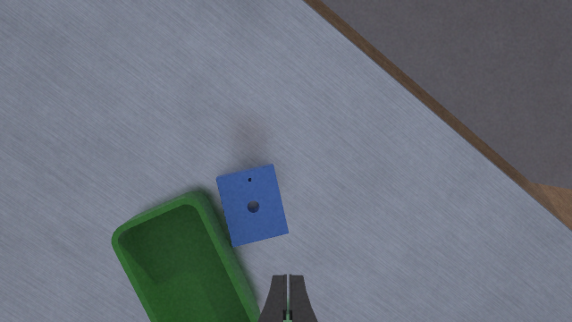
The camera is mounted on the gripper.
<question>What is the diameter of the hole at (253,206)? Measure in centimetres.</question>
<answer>1.3</answer>
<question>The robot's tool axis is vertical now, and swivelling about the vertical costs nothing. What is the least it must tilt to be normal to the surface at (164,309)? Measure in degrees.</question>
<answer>89</answer>
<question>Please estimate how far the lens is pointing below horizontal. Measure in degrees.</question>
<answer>82</answer>
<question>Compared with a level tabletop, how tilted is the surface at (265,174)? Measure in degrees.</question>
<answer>0</answer>
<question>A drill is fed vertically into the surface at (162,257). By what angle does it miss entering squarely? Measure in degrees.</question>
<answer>0</answer>
